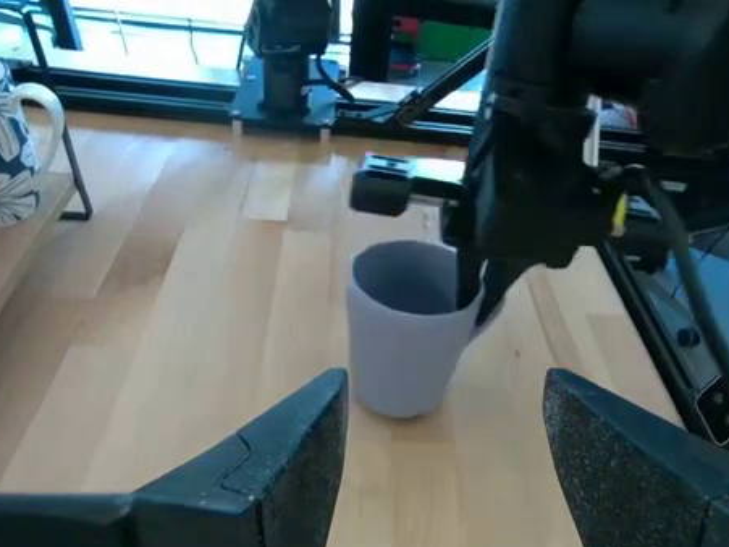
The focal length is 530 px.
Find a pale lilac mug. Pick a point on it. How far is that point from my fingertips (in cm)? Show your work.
Where the fingertips would meet: pixel (444, 389), depth: about 11.0 cm
Pale lilac mug: pixel (404, 330), depth: about 31.2 cm
Forward = object depth - fingertip depth = 31.2 - 11.0 = 20.2 cm
Right of the fingertips: about -0.5 cm
Down from the fingertips: about 0.1 cm
Straight-line distance = sqrt(forward^2 + right^2 + down^2) = sqrt(20.2^2 + (-0.5)^2 + 0.1^2) = 20.2 cm
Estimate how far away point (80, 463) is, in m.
0.320
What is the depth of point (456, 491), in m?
0.341
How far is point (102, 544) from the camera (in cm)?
3.6
